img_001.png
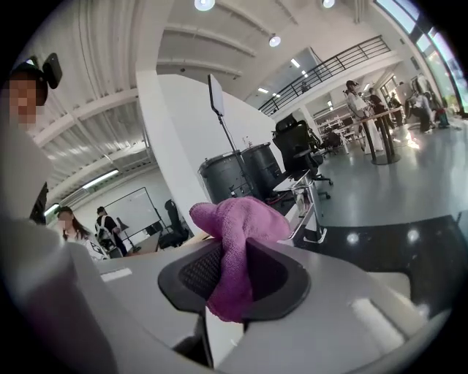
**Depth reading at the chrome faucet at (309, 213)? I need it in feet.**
0.6 ft

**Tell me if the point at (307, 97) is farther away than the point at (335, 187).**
yes

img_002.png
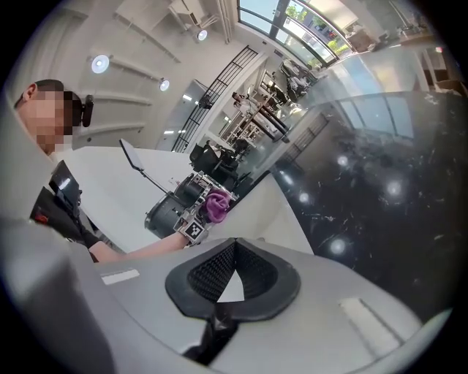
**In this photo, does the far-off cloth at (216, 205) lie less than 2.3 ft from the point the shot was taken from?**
yes

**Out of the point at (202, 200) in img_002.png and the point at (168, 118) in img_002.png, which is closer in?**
the point at (202, 200) in img_002.png

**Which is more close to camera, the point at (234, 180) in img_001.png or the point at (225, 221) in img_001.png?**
the point at (225, 221) in img_001.png

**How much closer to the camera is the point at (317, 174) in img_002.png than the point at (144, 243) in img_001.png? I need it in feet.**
3.7 ft

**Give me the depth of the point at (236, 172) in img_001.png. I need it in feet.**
4.4 ft

